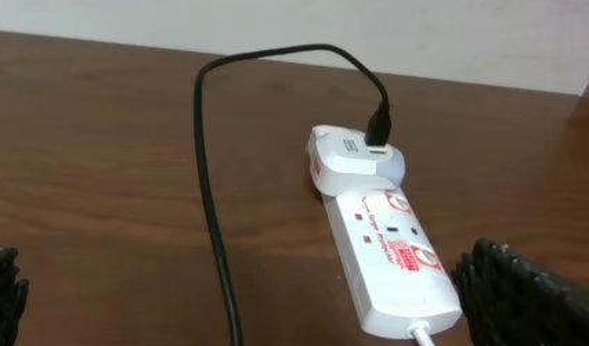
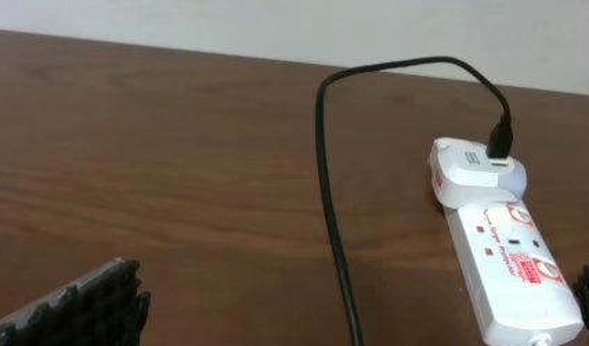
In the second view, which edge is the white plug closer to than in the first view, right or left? Right.
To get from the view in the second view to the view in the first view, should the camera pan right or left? Right.
